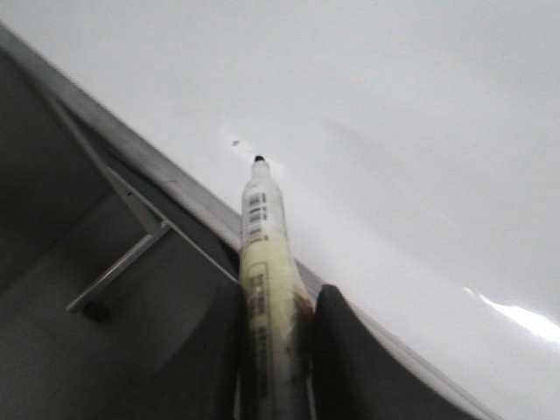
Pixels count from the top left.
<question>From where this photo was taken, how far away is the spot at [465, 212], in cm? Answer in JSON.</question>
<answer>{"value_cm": 21.7}</answer>
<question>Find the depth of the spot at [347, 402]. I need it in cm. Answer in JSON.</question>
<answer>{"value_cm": 6.7}</answer>
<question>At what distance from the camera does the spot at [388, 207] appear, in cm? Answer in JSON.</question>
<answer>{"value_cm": 23.2}</answer>
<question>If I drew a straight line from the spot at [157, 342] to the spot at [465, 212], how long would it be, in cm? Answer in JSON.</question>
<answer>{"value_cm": 101.0}</answer>
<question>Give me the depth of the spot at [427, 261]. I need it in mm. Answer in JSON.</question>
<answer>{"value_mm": 222}</answer>
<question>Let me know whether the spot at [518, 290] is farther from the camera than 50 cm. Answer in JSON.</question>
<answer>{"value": false}</answer>
